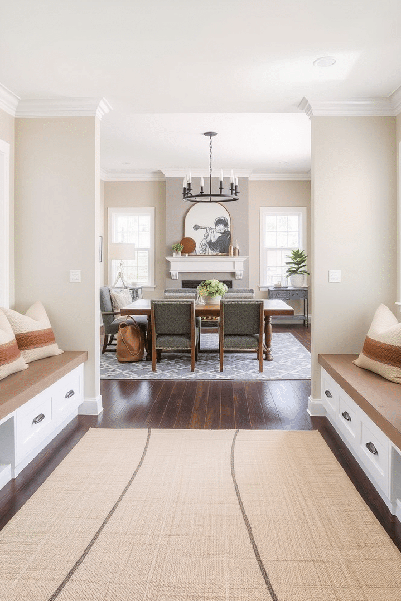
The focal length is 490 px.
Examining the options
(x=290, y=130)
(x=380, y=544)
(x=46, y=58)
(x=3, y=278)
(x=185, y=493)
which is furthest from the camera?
(x=290, y=130)

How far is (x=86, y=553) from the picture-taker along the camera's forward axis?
2059mm

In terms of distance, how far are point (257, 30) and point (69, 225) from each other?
2079 mm

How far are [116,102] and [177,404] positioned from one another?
2.60 metres

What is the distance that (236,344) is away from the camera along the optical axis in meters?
5.52

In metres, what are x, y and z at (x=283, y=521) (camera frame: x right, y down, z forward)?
(0.40, 1.06, 2.33)

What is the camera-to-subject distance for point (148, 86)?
12.1 feet

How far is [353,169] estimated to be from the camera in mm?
3958

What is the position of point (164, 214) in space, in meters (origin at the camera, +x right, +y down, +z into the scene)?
(-0.67, -1.58, 9.07)

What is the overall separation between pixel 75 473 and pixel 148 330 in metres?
3.22

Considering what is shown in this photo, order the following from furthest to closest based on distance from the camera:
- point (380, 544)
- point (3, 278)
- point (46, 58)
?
point (3, 278) → point (46, 58) → point (380, 544)

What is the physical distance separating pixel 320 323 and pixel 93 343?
189 cm

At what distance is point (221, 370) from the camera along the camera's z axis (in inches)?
220

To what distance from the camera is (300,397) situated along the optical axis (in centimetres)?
453

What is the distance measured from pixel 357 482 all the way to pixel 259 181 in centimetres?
705

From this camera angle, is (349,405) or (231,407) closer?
(349,405)

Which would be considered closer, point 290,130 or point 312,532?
point 312,532

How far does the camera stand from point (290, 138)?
6515mm

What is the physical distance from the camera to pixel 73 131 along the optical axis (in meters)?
4.02

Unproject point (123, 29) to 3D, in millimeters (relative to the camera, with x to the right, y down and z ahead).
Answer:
(-432, -1519, 2782)

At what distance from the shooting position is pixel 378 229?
398 centimetres

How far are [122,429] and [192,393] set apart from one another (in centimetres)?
112

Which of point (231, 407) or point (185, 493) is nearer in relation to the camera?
point (185, 493)
